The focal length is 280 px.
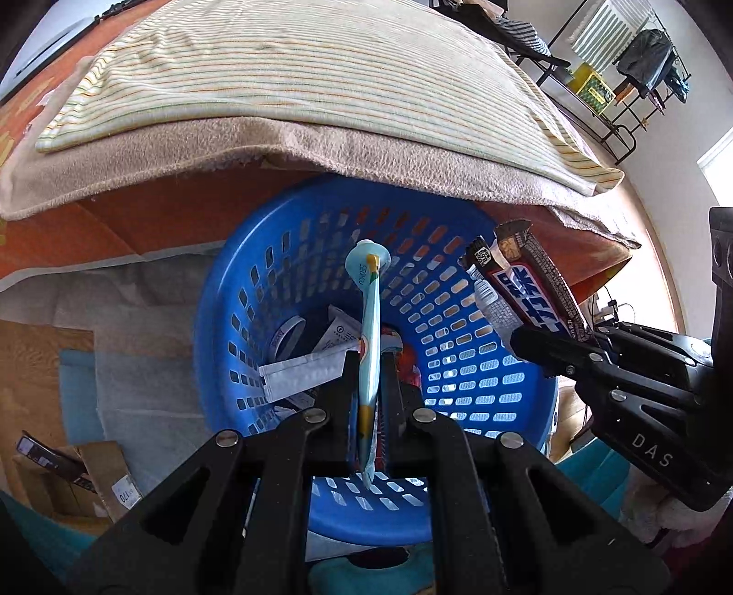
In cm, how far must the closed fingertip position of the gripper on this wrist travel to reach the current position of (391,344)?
24.4

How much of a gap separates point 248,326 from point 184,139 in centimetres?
14.9

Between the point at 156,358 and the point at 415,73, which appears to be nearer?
the point at 415,73

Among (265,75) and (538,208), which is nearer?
(265,75)

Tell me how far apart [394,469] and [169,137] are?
15.3cm

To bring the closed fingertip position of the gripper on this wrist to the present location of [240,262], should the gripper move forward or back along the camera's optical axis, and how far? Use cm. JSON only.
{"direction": "forward", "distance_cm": 2.0}

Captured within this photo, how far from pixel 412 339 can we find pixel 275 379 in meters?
0.187

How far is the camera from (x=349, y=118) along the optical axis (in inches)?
4.69

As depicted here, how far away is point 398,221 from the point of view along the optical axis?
0.242 m

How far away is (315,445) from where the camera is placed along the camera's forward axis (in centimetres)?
6.9

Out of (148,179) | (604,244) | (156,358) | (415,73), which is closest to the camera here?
(148,179)

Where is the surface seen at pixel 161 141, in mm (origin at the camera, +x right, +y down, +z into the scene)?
(-93, -67, 89)

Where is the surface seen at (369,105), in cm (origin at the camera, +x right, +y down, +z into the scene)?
(0.1, -10.2, 13.4)

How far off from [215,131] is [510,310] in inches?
6.48

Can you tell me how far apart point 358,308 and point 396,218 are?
0.584 ft

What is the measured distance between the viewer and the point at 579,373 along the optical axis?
9.3 centimetres

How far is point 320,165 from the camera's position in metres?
0.111

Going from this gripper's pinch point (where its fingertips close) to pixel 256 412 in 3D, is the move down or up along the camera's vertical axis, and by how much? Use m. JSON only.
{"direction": "down", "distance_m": 0.056}

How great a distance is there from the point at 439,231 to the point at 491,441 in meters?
0.201

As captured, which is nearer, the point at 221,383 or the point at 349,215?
the point at 221,383

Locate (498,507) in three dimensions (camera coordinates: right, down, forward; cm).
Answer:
(3.3, 5.5, 5.0)

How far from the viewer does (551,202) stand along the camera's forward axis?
0.541ft

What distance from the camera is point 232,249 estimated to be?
0.464ft

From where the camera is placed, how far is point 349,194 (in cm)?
19.4

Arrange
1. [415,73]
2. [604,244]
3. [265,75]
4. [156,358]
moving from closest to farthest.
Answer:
[265,75] → [415,73] → [604,244] → [156,358]

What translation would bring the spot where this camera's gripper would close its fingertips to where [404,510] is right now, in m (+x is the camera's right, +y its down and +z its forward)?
(0.024, 0.107, 0.007)

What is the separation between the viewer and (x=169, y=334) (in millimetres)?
323
